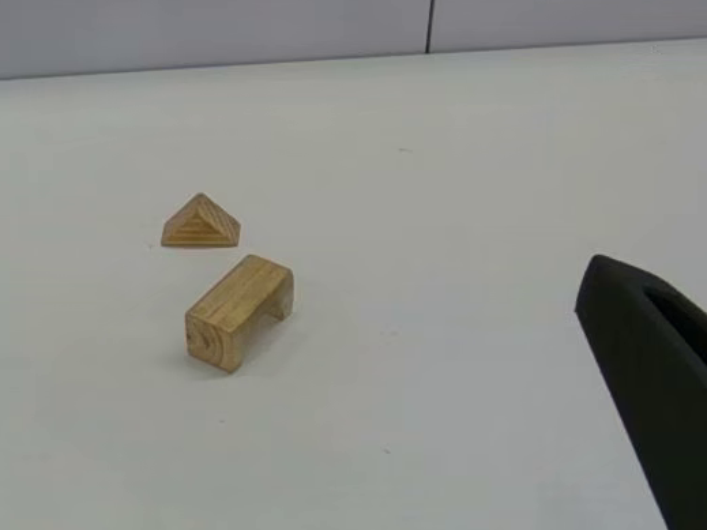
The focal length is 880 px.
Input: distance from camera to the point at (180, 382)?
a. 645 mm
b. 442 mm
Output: b. 442 mm
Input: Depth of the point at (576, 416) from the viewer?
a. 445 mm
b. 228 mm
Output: a. 445 mm
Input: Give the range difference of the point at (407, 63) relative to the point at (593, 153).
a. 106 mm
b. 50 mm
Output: a. 106 mm
